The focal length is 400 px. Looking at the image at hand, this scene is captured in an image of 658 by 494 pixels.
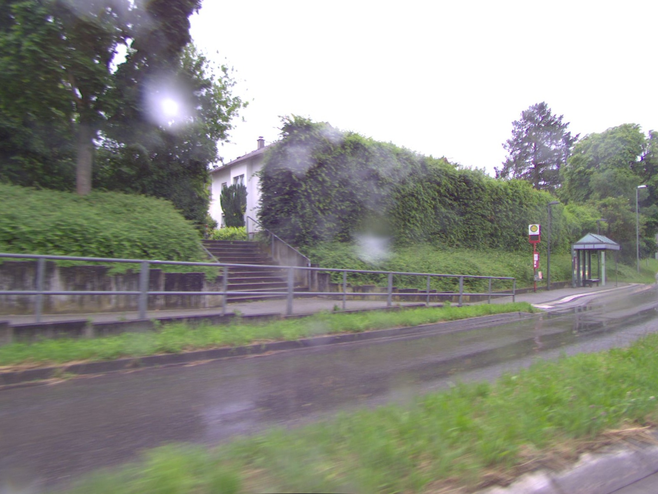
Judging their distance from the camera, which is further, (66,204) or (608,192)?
(608,192)

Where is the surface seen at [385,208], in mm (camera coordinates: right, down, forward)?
(2275, -1466, 16481)

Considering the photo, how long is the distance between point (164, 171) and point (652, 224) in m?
51.9

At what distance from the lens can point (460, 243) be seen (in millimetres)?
20845

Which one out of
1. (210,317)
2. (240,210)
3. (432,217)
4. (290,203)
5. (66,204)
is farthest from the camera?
(240,210)

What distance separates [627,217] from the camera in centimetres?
3912

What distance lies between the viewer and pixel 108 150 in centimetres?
1458

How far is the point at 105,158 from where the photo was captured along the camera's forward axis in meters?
14.7

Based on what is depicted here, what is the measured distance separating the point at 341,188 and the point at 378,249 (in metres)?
2.57

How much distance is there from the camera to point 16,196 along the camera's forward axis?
27.3 ft

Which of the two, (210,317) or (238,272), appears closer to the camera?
(210,317)

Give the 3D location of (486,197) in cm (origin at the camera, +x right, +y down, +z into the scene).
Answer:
(826, -251, 2189)

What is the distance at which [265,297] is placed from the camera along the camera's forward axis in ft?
36.2

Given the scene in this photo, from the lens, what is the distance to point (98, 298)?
26.4 feet

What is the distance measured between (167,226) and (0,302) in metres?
3.49

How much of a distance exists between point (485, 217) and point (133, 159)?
18.1 metres

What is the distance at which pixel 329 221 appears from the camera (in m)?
14.3

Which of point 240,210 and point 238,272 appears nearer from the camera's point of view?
point 238,272

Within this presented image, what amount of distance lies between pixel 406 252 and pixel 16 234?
1276cm

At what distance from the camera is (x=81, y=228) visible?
815 cm

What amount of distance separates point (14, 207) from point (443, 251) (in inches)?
580

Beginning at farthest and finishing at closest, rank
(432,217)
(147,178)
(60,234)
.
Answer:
(432,217) > (147,178) > (60,234)

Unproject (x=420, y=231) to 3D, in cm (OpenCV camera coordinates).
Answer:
(415, -64, 1865)
